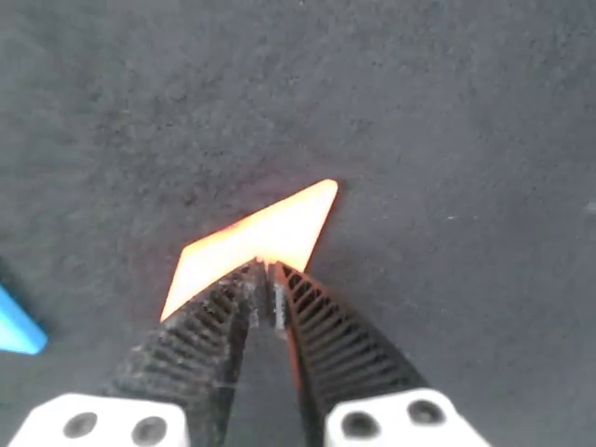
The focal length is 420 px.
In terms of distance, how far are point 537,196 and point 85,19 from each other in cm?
13.7

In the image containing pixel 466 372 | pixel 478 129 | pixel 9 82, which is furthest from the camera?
pixel 466 372

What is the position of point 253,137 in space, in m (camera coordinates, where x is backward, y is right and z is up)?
(-0.115, -0.015, 0.024)

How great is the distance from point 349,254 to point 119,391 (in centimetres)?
7.4

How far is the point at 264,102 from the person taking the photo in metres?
0.113

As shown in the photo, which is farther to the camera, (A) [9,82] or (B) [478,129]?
(B) [478,129]

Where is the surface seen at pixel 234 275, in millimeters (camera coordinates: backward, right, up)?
(-119, -21, -15)

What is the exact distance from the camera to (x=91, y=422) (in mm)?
75

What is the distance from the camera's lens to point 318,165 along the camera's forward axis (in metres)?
0.120

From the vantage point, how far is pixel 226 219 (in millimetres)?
122

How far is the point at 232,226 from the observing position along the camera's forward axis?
0.403ft

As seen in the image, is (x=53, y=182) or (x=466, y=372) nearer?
(x=53, y=182)

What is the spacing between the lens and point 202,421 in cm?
7.9

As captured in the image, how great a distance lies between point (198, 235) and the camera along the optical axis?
0.401 ft

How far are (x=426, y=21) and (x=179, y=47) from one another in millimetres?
65

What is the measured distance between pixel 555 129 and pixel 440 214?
4.2cm

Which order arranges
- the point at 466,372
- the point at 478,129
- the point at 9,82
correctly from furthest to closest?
the point at 466,372
the point at 478,129
the point at 9,82

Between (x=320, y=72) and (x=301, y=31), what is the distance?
1.1cm

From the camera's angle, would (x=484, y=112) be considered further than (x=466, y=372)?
No

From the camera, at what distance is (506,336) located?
15.0 cm

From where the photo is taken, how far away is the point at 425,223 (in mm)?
131

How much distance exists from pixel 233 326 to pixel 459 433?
5.4cm

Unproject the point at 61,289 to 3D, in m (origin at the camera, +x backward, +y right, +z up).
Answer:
(-0.122, -0.071, -0.019)
